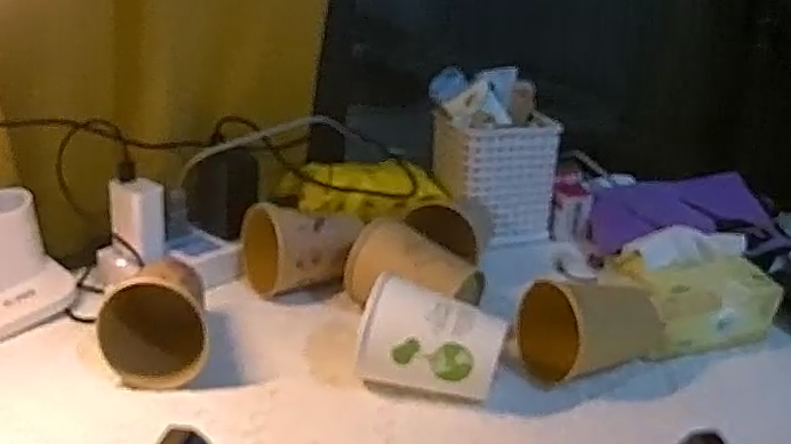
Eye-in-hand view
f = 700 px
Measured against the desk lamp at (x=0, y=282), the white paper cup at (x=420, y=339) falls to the right in the image.
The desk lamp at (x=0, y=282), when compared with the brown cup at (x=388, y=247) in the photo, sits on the left.
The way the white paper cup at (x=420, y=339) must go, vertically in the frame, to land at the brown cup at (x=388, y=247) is up.
